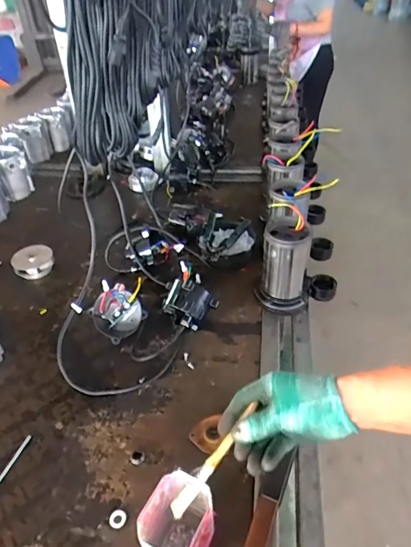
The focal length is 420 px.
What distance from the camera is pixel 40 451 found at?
0.69 metres

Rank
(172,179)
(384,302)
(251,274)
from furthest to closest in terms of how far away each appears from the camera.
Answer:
(384,302), (172,179), (251,274)

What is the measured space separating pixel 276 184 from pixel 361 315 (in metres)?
1.16

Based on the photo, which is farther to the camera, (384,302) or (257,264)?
(384,302)

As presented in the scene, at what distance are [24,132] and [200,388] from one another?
1.14 m

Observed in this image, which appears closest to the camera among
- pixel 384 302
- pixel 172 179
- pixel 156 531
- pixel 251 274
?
pixel 156 531

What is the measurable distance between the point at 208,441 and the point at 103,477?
17.0 centimetres

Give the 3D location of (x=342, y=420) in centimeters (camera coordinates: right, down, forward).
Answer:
(15.1, 16.2, 47.2)

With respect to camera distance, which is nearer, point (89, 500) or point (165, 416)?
point (89, 500)

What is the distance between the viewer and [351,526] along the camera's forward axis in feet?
4.19

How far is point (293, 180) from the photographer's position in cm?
96.8

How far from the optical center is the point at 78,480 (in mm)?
654

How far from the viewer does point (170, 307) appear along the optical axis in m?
0.83

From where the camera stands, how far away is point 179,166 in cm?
128.5

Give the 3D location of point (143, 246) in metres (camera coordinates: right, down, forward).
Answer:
(-0.144, -0.062, 0.978)

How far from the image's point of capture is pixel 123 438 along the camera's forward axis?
70.0cm

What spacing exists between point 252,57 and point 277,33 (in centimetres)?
17.2

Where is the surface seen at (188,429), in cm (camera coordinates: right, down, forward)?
(-2.8, 26.0, 71.4)

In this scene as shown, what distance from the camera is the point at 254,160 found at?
151.7 centimetres

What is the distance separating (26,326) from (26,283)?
0.498 ft

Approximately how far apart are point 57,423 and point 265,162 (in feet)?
2.43

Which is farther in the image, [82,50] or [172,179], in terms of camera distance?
[172,179]

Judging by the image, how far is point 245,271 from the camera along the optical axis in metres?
1.00
